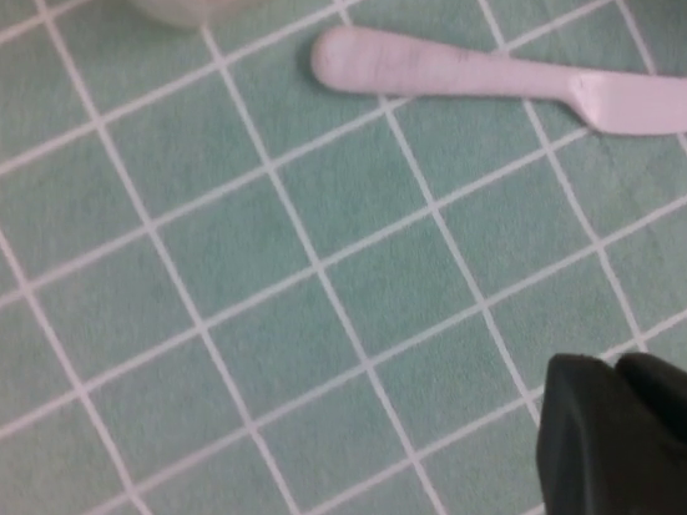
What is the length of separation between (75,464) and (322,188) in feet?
0.436

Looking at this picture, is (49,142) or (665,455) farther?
(49,142)

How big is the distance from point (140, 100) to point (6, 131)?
0.048 m

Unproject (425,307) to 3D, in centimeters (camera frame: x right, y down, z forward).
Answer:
(3.0, 1.8, 28.0)

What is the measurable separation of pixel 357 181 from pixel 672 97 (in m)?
0.120

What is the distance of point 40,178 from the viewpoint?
0.268 metres

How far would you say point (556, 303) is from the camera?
28.4 cm

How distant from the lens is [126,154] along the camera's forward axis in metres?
0.270

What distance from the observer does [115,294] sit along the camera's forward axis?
27.1 centimetres

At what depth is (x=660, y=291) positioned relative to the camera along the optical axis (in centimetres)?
28.7

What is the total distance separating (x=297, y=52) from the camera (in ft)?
0.900

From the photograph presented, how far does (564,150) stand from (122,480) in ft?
0.659

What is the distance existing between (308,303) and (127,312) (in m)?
0.065

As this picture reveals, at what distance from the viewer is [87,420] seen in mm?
272

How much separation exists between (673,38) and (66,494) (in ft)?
0.910

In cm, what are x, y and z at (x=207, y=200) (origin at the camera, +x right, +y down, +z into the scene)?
(-4.9, -2.1, 27.3)

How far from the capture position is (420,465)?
282 millimetres

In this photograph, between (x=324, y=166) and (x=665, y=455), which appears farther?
(x=324, y=166)

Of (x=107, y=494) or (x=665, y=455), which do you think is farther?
(x=107, y=494)

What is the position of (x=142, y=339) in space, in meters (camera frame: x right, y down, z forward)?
(-0.072, 0.030, 0.272)

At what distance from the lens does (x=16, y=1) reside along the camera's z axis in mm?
266
